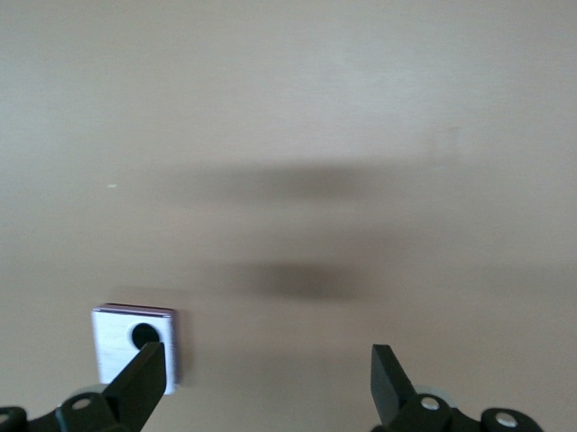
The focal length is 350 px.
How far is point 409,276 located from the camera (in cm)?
29.3

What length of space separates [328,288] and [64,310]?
0.26 metres

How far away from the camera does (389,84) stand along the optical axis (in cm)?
25.9

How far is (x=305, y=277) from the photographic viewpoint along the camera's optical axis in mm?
304

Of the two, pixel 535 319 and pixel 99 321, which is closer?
pixel 535 319

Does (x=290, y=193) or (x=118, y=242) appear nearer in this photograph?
(x=290, y=193)

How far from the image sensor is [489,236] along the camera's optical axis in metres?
0.28

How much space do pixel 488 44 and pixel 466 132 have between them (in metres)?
0.06

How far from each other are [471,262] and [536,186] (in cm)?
7.5

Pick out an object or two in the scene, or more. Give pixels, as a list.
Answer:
- pale lilac phone [132, 351]

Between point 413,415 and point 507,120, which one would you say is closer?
point 413,415

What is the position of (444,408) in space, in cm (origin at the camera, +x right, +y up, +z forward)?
(4.5, -5.5, 10.2)

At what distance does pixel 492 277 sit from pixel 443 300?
43mm

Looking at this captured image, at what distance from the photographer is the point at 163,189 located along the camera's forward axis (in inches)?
11.83

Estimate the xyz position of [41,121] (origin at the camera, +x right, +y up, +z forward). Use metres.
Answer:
(-0.214, 0.085, 0.298)

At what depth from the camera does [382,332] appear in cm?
30.8

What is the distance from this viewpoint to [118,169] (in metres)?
0.30

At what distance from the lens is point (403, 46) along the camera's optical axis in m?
0.25
